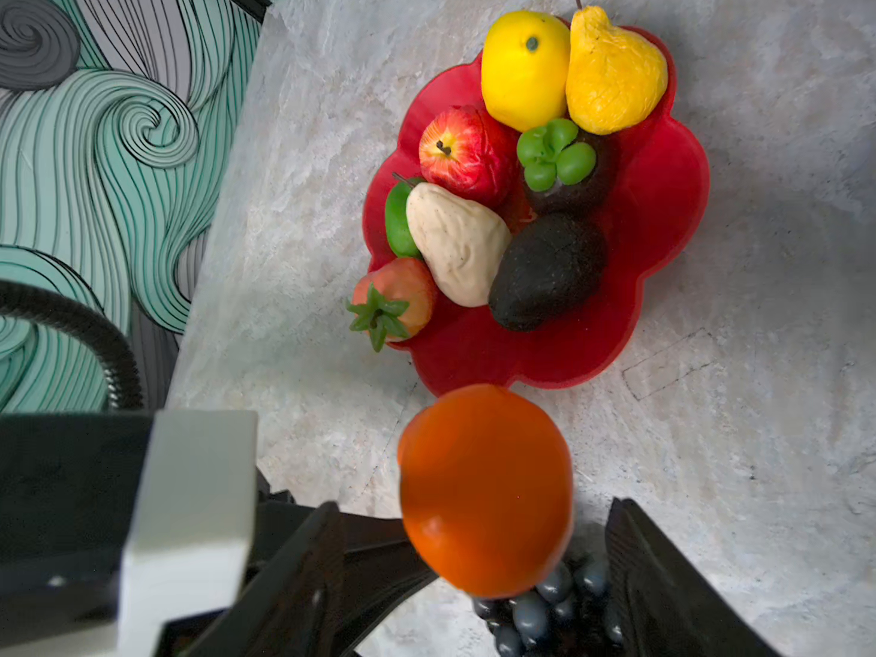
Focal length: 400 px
Fingertips to the red flower-shaped fruit bowl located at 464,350: how far?
~19.1 centimeters
Does the yellow fruit located at 527,38 appear on the right-hand side relative to the gripper? Answer yes or no.
Yes
The gripper should point straight at the round orange plastic fruit located at 455,481. How far must it move in each in-plane direction?
Left 0.3 centimeters, then up 0.3 centimeters
From the gripper's perspective, how far above or below its aim is the yellow fruit located at 527,38?
Up 10.4 centimeters
Teleop question: on the wrist feed, do I drive up or down to aim at the red apple?
Up
How far ahead of the fingertips, in the direction they point, is the round orange plastic fruit located at 455,481?
~0.8 centimeters
